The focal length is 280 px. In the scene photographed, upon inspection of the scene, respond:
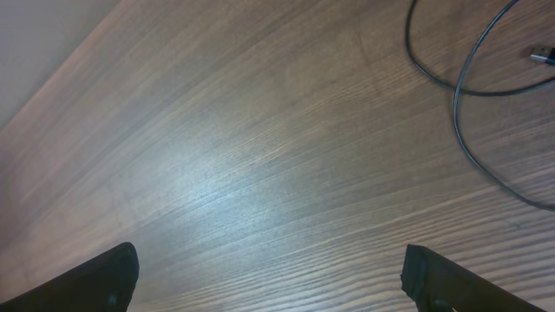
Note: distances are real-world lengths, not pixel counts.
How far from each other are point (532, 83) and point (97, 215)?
66.2 centimetres

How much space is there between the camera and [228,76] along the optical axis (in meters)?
0.401

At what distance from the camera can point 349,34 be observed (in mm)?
328

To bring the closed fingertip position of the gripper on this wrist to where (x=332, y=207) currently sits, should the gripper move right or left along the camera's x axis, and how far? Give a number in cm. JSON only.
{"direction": "right", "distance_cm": 7.0}

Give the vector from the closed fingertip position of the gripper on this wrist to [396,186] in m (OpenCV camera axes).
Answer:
(0.133, -0.001, 0.211)

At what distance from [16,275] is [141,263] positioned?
0.441m

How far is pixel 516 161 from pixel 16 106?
0.927 m

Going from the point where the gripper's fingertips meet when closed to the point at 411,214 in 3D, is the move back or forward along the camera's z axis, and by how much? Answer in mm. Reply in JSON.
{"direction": "forward", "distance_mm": 205}

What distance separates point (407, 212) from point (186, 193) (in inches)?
12.16

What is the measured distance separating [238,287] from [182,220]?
13.2 cm

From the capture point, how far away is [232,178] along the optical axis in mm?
398

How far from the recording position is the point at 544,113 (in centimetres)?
25.2

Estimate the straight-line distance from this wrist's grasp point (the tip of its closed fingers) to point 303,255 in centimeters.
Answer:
27.5

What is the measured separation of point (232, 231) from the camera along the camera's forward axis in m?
0.398

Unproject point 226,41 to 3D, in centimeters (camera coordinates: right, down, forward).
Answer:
(-6.9, -16.4, 40.3)

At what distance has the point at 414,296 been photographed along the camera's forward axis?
0.299ft

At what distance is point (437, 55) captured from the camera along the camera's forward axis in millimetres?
289

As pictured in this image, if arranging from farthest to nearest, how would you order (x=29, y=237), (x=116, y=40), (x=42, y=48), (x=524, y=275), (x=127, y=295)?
(x=29, y=237) → (x=42, y=48) → (x=116, y=40) → (x=524, y=275) → (x=127, y=295)

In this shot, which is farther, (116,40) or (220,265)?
(116,40)

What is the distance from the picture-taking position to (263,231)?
0.377m

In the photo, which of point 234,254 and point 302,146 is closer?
point 302,146

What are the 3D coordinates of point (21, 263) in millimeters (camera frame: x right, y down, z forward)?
(-597, 256, 656)

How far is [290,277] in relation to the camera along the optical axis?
1.181 feet

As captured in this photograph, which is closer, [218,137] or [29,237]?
[218,137]

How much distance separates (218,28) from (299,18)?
128 mm

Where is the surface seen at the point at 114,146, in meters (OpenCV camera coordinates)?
(-0.293, -0.017, 0.511)

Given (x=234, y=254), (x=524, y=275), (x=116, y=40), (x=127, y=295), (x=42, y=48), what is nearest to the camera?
(x=127, y=295)
